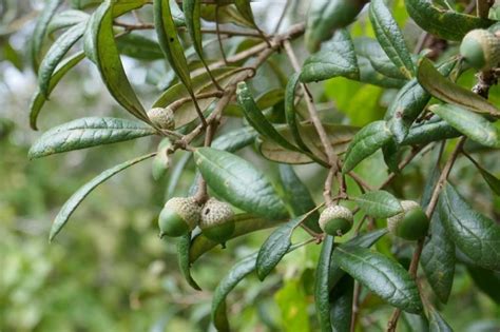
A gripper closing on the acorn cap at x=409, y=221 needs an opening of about 1.5 cm.
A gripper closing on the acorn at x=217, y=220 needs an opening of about 1.3 cm.
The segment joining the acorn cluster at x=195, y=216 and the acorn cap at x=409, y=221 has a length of 8.5 cm.
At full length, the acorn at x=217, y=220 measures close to 1.9 cm.
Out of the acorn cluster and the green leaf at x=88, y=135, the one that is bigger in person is the green leaf.
